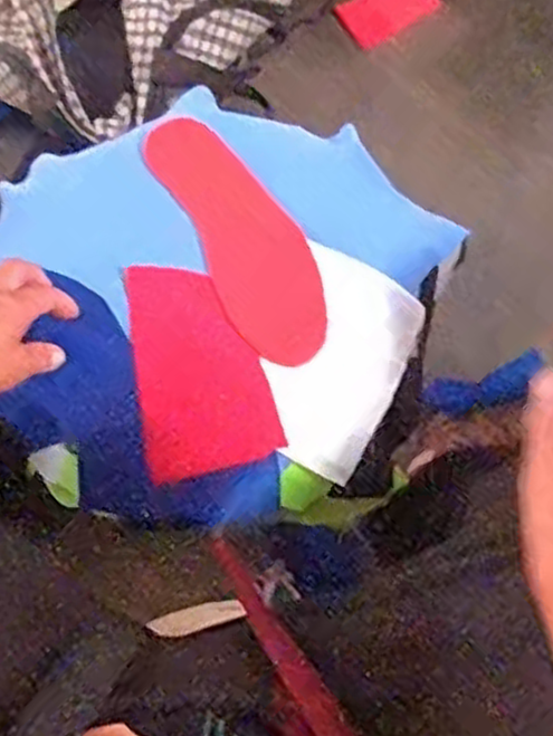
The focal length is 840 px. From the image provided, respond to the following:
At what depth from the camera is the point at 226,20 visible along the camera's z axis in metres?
0.930

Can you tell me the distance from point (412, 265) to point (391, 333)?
0.065m

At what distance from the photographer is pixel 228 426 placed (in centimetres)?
61.3

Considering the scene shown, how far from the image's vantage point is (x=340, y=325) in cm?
62.0

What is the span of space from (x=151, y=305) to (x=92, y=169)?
5.09 inches

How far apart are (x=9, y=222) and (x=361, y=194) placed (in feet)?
0.938

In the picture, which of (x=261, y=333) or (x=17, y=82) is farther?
(x=17, y=82)

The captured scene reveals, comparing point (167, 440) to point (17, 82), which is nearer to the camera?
point (167, 440)

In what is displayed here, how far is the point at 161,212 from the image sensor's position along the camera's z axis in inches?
25.33

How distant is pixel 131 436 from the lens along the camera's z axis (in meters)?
0.625

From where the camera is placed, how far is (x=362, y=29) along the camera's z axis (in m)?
1.088

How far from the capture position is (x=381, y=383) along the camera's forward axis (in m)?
0.618

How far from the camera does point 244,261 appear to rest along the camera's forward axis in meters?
0.630

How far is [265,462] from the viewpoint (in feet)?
1.982

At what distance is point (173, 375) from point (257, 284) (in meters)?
0.092

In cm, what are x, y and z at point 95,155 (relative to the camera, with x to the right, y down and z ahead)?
(-14.5, -17.1, 66.9)

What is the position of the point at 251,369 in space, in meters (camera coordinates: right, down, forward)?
(-0.018, 0.000, 0.613)

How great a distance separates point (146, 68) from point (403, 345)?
48.6 cm

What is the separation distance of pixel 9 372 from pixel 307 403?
0.679ft

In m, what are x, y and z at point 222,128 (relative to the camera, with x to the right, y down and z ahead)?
(-0.044, -0.198, 0.686)
